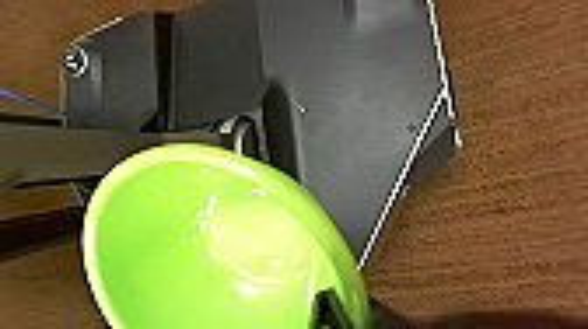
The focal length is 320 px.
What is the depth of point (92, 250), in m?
0.137
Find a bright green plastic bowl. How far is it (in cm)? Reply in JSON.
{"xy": [215, 246], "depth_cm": 16.9}
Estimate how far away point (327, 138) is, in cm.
41.9
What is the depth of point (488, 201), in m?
0.632
